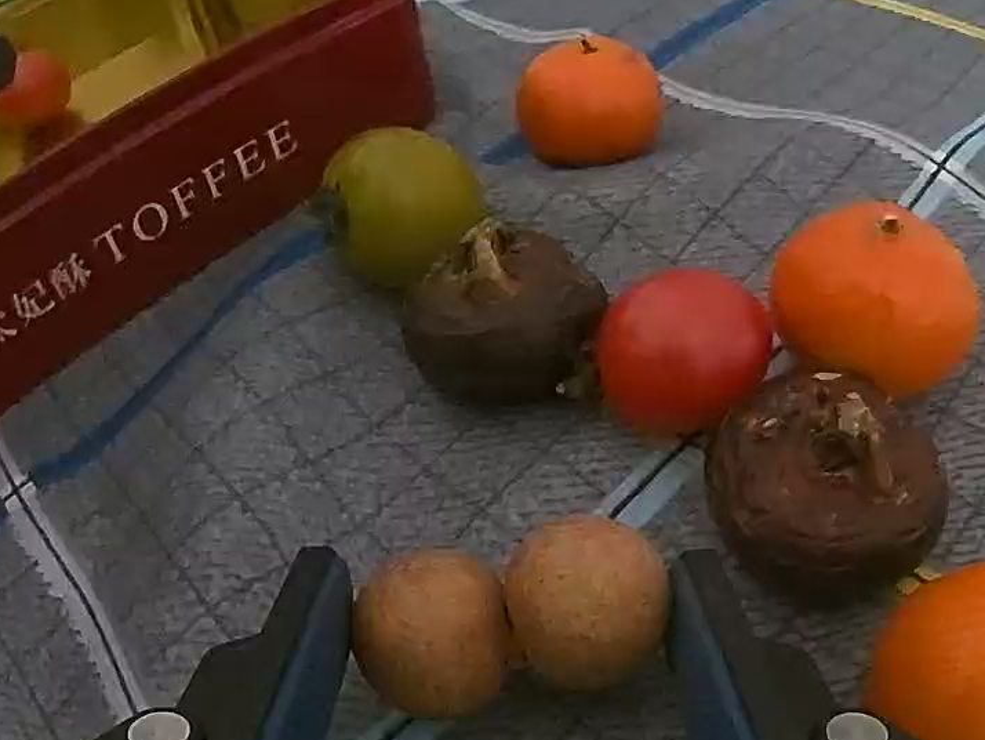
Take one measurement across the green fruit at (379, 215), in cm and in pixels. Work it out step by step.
Physical span ≈ 3.4 cm
Opposite edges: (338, 253), (452, 148)
Span in pixels = √((452 - 338)² + (253 - 148)²) = 155 px
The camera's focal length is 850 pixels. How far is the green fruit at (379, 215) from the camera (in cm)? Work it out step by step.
Depth = focal length × physical span / span in pixels = 850 × 3.4 / 155 = 18.6 cm
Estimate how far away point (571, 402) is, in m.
0.166
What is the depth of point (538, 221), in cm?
20.5
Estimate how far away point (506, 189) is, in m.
0.217
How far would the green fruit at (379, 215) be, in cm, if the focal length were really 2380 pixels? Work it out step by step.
Depth = focal length × physical span / span in pixels = 2380 × 3.4 / 155 = 52.2 cm
